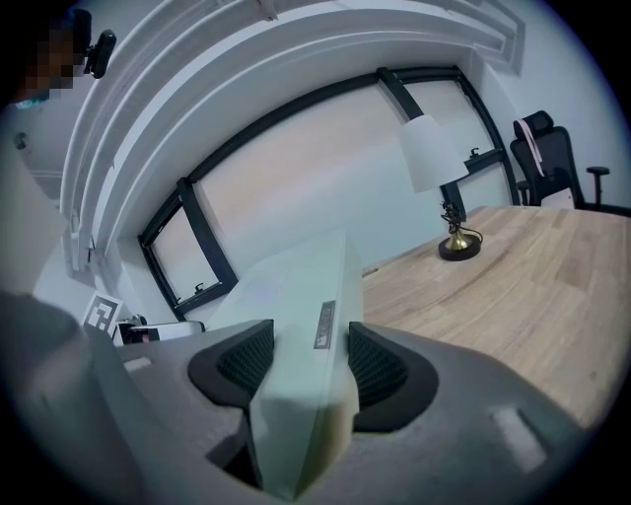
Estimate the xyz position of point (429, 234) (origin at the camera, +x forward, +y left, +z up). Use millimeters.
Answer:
(854, -773, 107)

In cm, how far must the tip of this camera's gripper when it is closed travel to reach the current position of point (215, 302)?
131.4

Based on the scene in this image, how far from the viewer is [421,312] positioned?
25.6 cm

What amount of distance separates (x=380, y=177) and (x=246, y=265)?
3.489ft

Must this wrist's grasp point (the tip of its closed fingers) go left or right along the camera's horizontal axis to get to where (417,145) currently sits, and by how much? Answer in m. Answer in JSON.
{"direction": "right", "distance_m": 0.246}

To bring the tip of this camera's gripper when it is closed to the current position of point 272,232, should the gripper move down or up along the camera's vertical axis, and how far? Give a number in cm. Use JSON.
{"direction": "up", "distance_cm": 17.0}

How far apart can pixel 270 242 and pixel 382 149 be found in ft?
3.041

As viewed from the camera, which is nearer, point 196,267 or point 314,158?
point 314,158

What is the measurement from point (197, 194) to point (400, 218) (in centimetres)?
145.5

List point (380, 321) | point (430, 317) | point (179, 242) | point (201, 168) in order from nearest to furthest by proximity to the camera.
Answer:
point (430, 317) → point (380, 321) → point (201, 168) → point (179, 242)

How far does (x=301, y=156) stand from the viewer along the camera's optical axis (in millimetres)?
832

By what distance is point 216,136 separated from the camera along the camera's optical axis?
702 mm

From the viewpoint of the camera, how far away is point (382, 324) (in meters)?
0.286

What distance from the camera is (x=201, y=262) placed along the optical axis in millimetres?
1053

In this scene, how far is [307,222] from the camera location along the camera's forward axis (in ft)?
3.002

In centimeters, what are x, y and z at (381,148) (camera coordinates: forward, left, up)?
(77.5, -41.5, 63.0)

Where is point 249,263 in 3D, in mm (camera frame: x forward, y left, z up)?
(1013, 454, -97)

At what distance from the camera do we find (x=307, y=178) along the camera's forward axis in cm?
85.8

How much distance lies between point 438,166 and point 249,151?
1.036 meters

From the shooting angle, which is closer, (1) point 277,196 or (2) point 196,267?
(1) point 277,196

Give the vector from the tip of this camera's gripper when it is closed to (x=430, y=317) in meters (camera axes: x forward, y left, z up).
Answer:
(0.126, -0.233, -0.077)

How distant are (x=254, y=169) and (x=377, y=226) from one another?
0.866 meters

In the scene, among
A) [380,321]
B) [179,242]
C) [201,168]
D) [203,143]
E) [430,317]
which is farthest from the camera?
[179,242]

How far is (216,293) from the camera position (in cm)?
101.9

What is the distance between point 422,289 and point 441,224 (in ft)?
2.765

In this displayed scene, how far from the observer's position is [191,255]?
1.048m

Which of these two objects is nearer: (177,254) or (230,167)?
(230,167)
